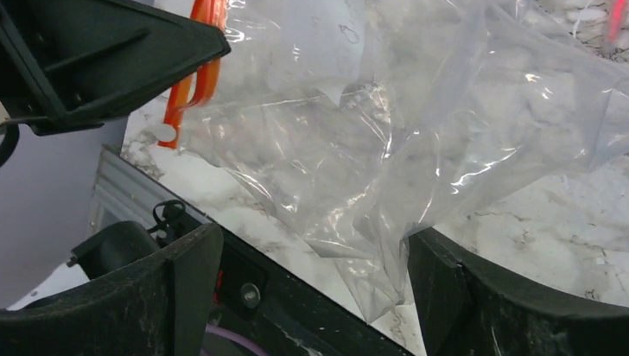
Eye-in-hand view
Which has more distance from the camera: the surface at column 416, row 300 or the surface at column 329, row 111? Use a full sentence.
In terms of distance to the camera, between the surface at column 329, row 111 and the surface at column 416, row 300 the larger belongs to the surface at column 329, row 111.
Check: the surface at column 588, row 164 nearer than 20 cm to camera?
no
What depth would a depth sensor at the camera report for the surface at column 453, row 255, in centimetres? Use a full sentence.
The range from the camera to the surface at column 453, row 255 is 10.4 cm.
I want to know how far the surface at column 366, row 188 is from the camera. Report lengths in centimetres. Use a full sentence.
In this image, the depth of the surface at column 366, row 188 is roughly 36.9 cm.
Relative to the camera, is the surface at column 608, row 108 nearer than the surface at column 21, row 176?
yes
